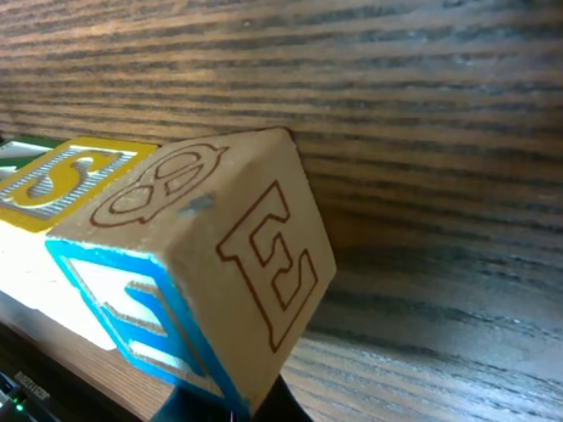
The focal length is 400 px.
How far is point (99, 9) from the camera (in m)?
0.068
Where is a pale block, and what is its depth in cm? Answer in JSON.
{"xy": [193, 255], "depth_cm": 4.7}
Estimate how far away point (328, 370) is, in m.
0.094
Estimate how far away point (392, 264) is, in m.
0.064
